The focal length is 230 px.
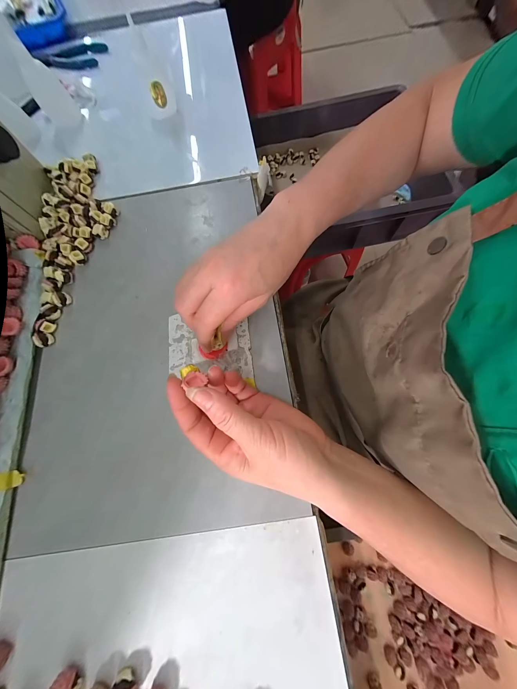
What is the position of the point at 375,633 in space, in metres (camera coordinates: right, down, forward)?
(0.205, 0.506, 0.397)

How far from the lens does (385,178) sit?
0.229 metres

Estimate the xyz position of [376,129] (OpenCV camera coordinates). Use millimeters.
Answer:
(110, -201, 211)

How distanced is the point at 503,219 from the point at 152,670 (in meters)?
0.414

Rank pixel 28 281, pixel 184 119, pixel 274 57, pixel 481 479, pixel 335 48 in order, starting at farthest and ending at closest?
pixel 335 48, pixel 274 57, pixel 184 119, pixel 28 281, pixel 481 479

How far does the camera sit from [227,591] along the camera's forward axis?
7.49 inches

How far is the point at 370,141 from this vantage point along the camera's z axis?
0.210 metres

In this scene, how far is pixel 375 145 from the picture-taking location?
209mm

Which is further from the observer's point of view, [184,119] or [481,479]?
[184,119]

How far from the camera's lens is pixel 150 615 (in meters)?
0.189

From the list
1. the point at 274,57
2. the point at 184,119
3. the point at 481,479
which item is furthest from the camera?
the point at 274,57

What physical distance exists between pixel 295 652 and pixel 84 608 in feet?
0.588

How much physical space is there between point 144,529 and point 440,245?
0.345 meters

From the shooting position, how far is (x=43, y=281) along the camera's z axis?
0.878ft

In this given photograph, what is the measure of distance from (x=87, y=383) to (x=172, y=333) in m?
0.104

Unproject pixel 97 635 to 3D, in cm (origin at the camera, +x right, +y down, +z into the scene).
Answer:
(-13.4, 24.2, 18.9)

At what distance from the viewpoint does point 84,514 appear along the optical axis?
21.1cm

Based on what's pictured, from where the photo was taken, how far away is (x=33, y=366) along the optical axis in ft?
0.813

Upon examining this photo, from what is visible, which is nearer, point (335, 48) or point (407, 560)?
point (407, 560)

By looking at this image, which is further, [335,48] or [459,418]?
[335,48]

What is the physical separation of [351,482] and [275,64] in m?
1.523

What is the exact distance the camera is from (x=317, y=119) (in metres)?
0.646

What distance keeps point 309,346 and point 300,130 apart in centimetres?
70.3
